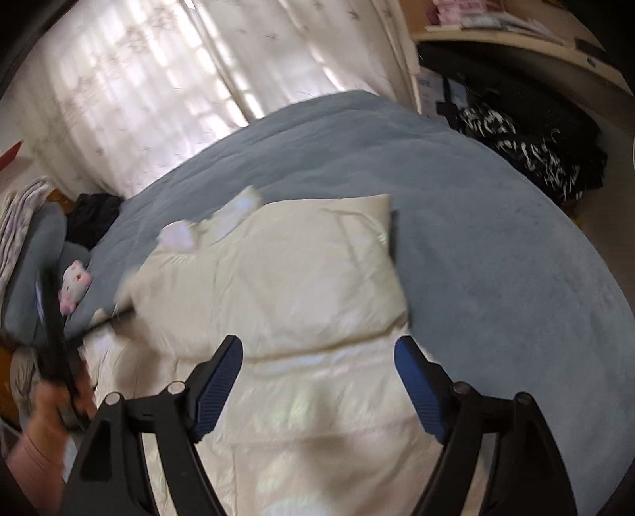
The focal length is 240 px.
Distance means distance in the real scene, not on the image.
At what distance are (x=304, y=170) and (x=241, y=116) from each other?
2.973ft

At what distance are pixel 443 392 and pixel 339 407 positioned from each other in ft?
0.404

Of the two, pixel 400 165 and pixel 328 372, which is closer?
pixel 328 372

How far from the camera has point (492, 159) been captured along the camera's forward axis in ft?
1.103

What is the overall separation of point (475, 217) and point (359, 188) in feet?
0.638

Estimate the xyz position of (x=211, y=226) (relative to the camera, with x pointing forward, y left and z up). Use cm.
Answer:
(41.4, 20.0, 8.6)

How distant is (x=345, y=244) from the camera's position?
0.835 ft

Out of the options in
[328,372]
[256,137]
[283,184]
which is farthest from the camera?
[256,137]

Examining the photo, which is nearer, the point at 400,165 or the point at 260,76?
the point at 400,165

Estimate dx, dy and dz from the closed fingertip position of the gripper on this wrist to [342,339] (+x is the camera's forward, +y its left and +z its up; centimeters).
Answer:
(7.6, -1.9, -2.1)

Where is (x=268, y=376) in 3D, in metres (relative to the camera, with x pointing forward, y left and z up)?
(0.213, 0.049, -0.098)

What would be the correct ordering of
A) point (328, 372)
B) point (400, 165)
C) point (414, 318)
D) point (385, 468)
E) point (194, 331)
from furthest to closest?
point (400, 165), point (194, 331), point (414, 318), point (328, 372), point (385, 468)

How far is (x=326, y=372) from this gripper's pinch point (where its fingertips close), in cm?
8.3

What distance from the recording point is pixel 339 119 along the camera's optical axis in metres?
0.631

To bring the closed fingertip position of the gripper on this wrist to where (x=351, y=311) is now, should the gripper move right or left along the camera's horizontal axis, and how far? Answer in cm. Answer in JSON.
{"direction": "right", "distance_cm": 2.6}

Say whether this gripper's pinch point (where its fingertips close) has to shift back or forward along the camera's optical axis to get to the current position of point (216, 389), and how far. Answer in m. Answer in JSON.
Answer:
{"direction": "back", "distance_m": 0.050}

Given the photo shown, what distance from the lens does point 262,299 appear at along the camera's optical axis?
251 mm

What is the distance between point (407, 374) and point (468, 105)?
987mm

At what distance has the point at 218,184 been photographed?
611 mm

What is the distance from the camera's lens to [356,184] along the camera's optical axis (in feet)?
1.305

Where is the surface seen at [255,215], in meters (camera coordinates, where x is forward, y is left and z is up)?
(0.389, 0.107, 0.097)

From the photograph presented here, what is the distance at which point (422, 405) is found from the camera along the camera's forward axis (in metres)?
0.077

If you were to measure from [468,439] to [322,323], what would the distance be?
0.166 meters

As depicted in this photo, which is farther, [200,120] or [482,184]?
[200,120]

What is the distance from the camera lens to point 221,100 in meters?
0.945

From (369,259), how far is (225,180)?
54.7 cm

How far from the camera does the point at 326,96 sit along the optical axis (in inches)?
35.00
